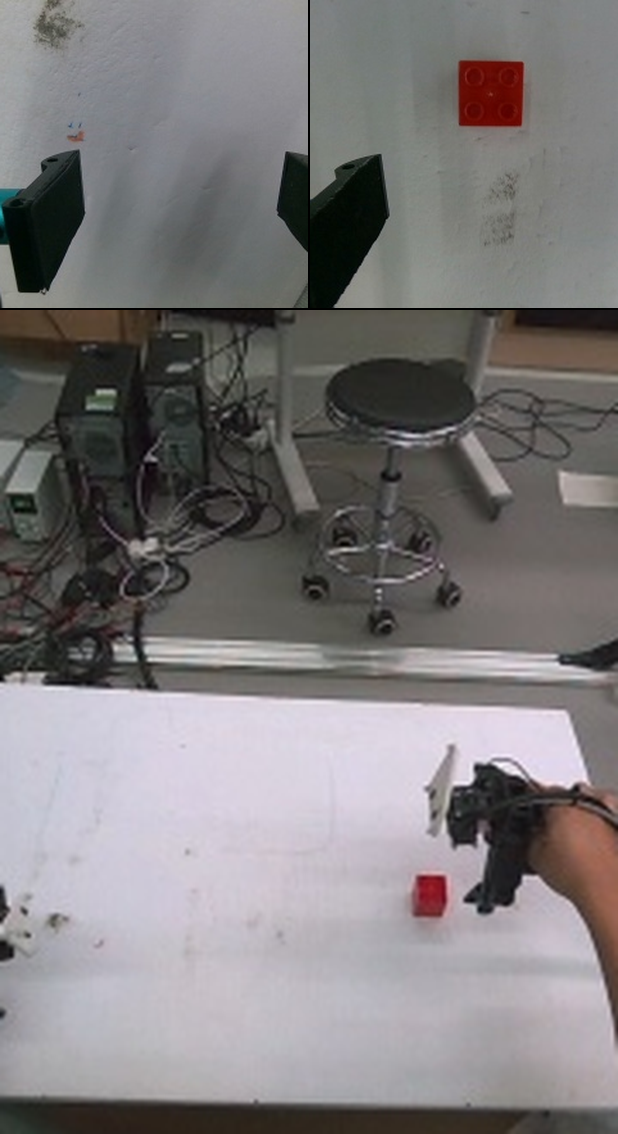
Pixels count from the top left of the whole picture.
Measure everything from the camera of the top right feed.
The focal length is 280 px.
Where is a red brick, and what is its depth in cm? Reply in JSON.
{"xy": [490, 92], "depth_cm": 13.4}
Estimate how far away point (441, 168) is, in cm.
18.2
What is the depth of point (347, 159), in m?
0.179
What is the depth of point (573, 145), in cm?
18.3
